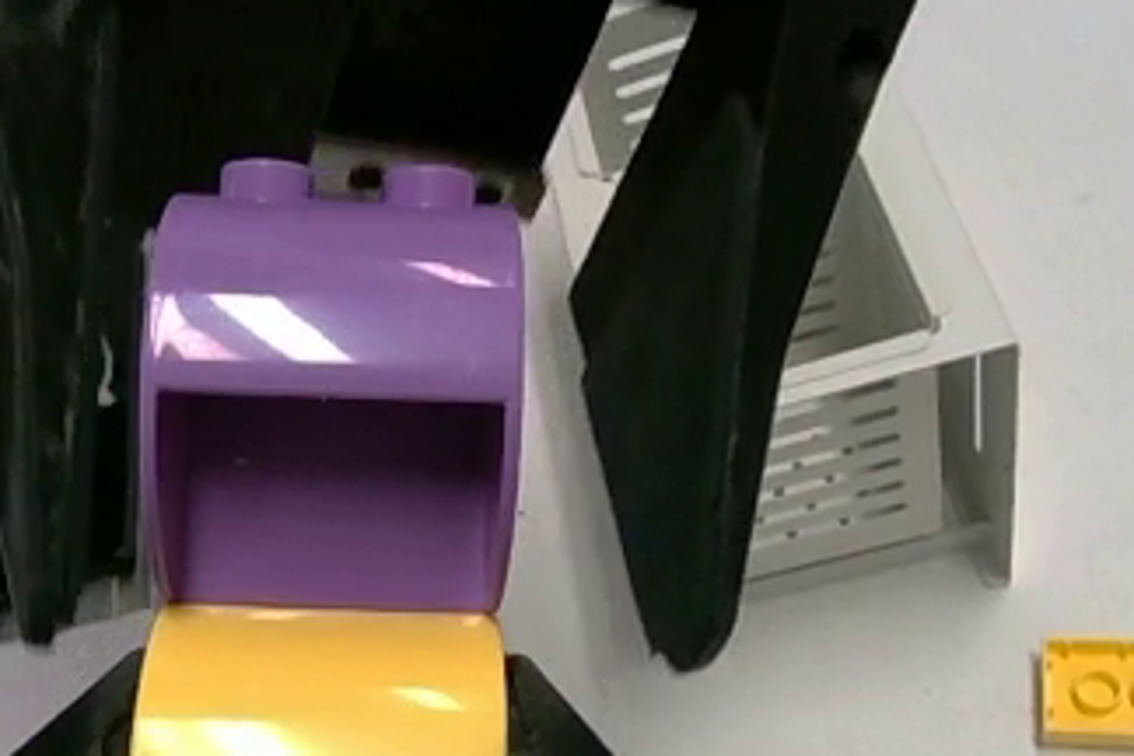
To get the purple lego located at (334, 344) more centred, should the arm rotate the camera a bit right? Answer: No
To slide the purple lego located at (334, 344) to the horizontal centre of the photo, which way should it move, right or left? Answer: Right
